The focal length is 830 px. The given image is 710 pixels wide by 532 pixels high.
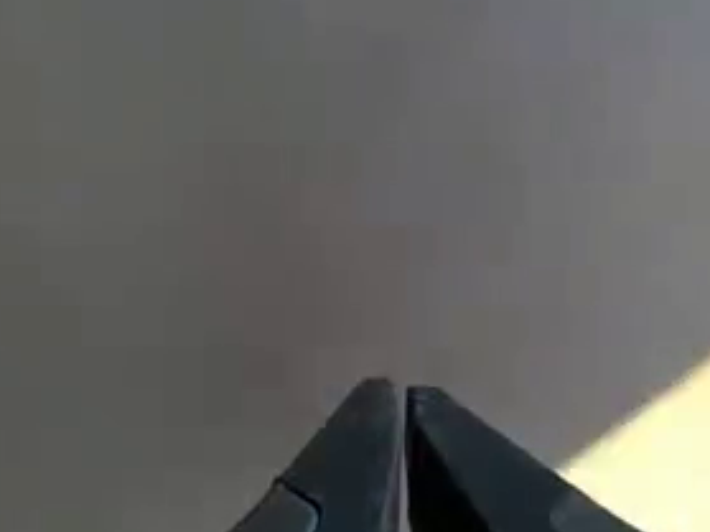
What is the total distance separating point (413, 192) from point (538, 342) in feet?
0.09

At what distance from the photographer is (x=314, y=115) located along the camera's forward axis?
0.11 metres

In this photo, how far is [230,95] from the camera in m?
0.11

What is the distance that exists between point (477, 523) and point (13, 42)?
0.276 ft

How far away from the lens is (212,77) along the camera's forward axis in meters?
0.11

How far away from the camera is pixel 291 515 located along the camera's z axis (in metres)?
0.07

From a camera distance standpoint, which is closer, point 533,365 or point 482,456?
point 482,456

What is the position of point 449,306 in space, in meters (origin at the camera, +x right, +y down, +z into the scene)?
(0.013, 0.006, 0.118)

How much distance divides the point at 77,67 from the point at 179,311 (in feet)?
0.12

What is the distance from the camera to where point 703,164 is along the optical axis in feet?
0.38

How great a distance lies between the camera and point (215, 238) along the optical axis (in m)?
0.11

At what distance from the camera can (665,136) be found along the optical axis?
116 mm

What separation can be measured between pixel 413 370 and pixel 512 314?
16mm

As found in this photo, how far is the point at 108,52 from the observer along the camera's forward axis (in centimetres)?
10.8

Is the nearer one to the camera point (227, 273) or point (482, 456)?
point (482, 456)

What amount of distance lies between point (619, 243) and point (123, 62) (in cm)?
7.3

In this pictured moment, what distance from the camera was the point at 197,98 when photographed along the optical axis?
0.11 metres

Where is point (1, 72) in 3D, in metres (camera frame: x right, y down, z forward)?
(-0.047, -0.026, 0.108)

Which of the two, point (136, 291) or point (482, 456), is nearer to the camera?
point (482, 456)

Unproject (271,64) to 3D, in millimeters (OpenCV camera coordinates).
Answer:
(-11, -27, 110)
